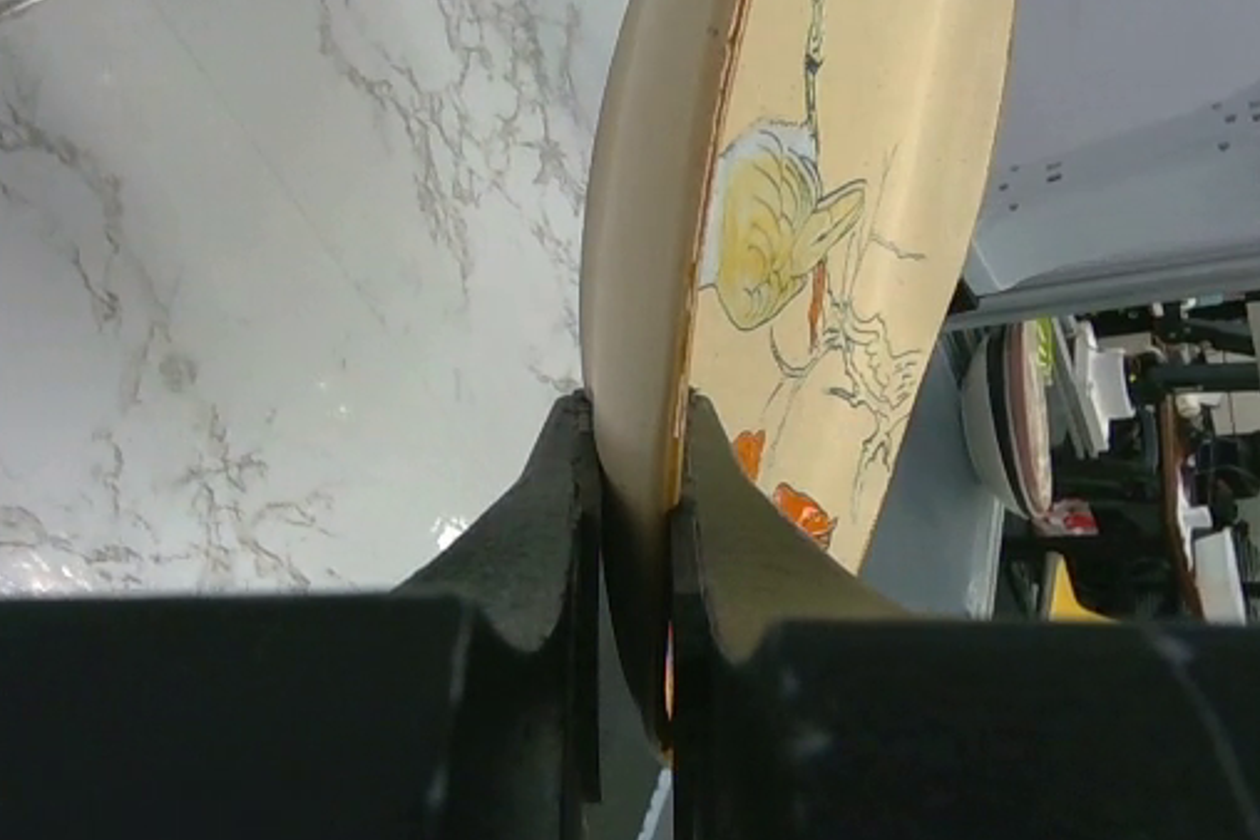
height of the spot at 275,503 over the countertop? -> 0.0 cm
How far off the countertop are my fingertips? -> 21.8 cm
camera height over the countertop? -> 30.1 cm
